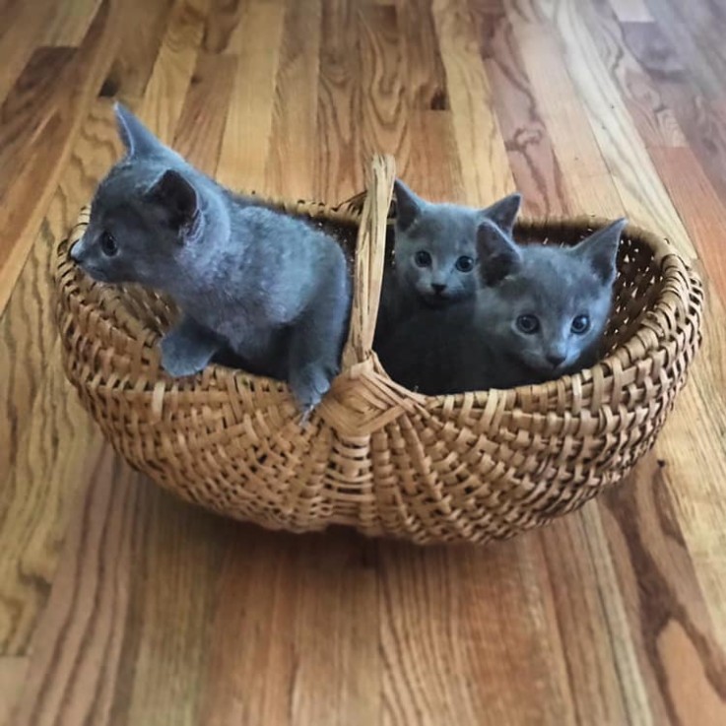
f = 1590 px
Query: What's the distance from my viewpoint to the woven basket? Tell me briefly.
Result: 0.959 m from the camera.
